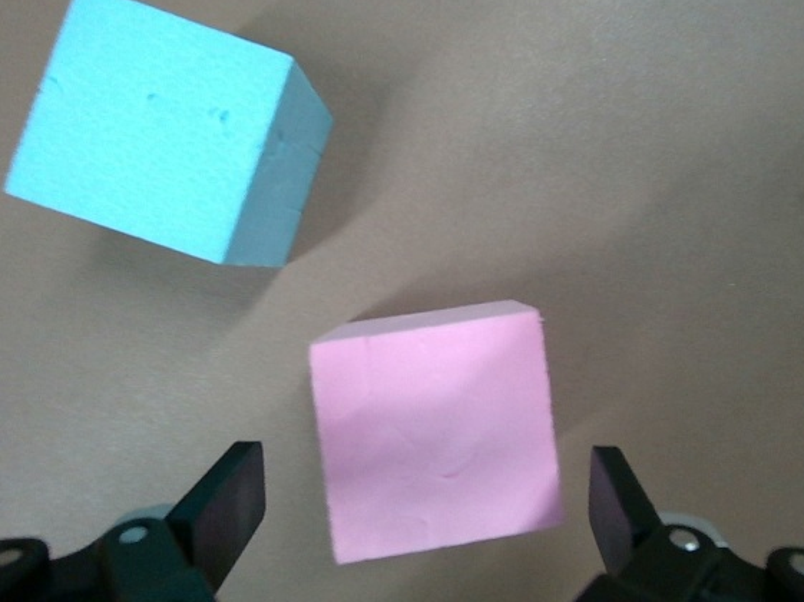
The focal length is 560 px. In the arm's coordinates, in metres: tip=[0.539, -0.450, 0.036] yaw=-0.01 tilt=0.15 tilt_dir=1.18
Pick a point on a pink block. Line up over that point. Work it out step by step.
Pink block: pixel (434, 429)
Going straight down, the gripper lands at: (428, 474)
Offset right in the picture ≈ 0.002 m
Offset up in the picture ≈ 0.017 m
Picture right, in the arm's axes = (cos(yaw), sin(yaw)) = (cos(-0.01), sin(-0.01)) = (1.000, -0.010)
Picture up, in the arm's axes = (-sin(yaw), cos(yaw)) = (0.010, 1.000)
Move = offset right * picture right + offset up * picture up = 0.002 * (1.000, -0.010) + 0.017 * (0.010, 1.000) = (0.002, 0.017) m
New position = tip + move = (0.539, -0.450) + (0.002, 0.017) = (0.541, -0.433) m
Distance to move = sqrt(0.002^2 + 0.017^2) = 0.017 m
Lined up before moving (within 0.02 m)? 0.017 < 0.02, so yes
